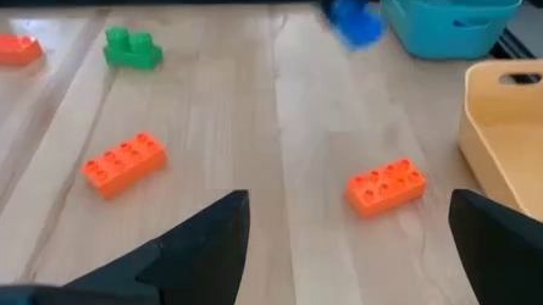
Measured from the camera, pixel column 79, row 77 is 47.5 centimeters away.
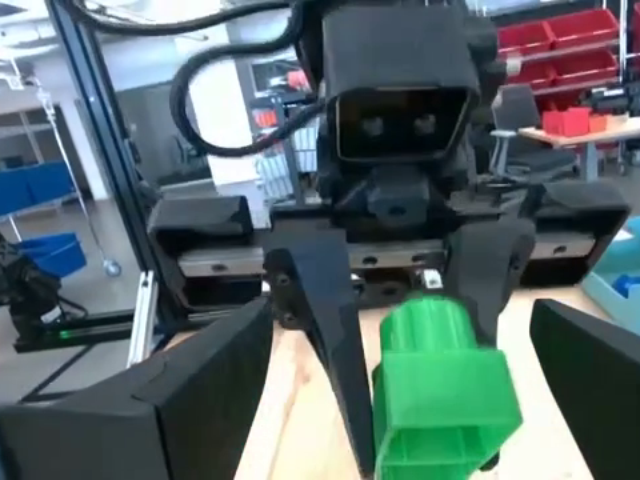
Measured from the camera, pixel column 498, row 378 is 10.4 centimeters away.
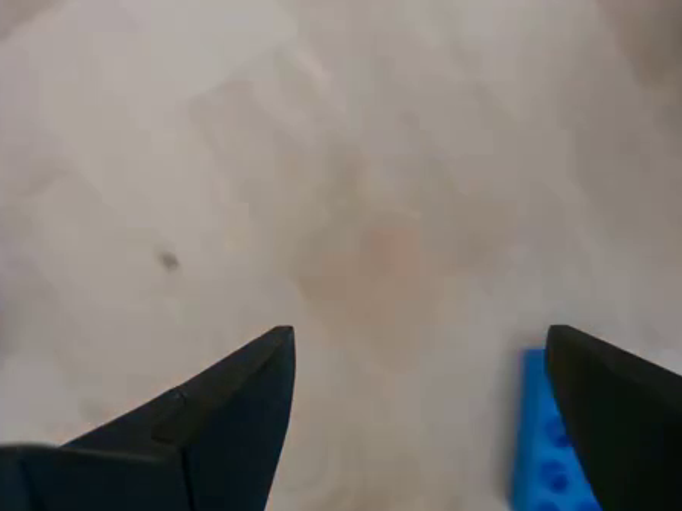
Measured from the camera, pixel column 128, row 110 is 17.3 centimeters away.
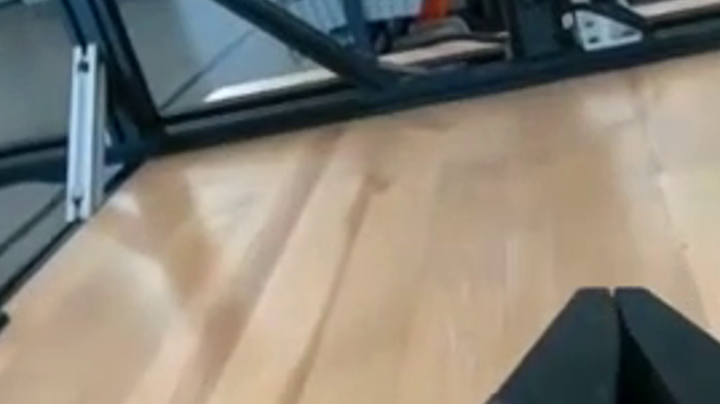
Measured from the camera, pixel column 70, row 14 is 73.0 centimeters away.
